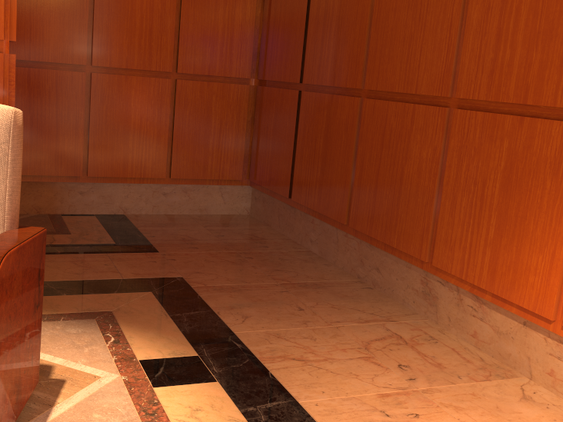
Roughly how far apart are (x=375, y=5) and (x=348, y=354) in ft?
6.47

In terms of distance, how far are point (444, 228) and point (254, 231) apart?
6.53 ft

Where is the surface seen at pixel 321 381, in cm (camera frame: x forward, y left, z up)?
(260, -15, -65)

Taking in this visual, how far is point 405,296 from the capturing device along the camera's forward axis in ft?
11.9

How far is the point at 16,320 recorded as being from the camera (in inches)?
75.7

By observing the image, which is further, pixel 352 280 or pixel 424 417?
pixel 352 280

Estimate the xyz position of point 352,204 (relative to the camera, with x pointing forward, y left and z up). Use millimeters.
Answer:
(4006, -413, 41)

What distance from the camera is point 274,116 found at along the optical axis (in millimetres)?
5014

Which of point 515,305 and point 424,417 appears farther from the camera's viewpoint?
point 515,305

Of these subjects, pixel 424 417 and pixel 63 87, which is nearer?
pixel 424 417

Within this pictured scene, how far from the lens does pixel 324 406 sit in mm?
2408

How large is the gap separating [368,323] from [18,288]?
1835mm

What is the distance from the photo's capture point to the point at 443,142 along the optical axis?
10.7ft

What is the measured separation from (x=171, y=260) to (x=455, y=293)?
166 centimetres

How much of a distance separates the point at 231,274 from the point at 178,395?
154cm

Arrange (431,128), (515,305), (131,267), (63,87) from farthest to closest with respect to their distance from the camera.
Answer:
1. (63,87)
2. (131,267)
3. (431,128)
4. (515,305)

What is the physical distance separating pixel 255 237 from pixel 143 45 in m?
1.62

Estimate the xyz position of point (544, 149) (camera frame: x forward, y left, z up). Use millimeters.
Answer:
(2704, -1016, 239)

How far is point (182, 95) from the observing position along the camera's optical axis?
16.7 ft

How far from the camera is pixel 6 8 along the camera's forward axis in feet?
8.33

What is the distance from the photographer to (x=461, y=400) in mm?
2568

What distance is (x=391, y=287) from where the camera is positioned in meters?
3.74

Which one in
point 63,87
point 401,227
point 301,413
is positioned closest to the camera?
point 301,413
